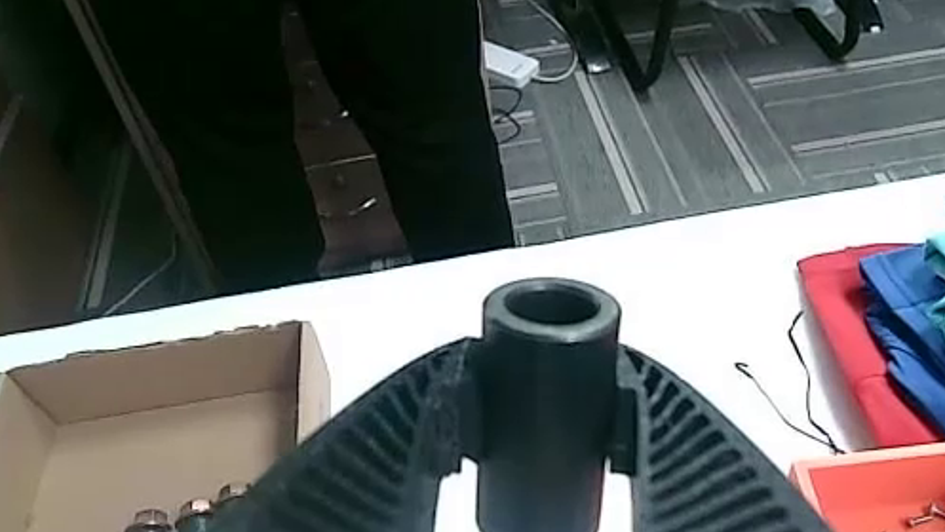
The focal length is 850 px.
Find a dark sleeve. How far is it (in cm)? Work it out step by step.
Position in the image: (550, 436)
Edges: (482, 414), (615, 422)
Span in pixels = √((615 − 482)² + (422 − 414)²) = 133 px
Real span ≈ 2.2 cm
Distance from the camera = focal length × real span ÷ span in pixels = 850 × 2.2 ÷ 133 = 14.1 cm
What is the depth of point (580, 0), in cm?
192.6
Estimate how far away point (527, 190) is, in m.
1.53
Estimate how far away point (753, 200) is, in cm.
148.2
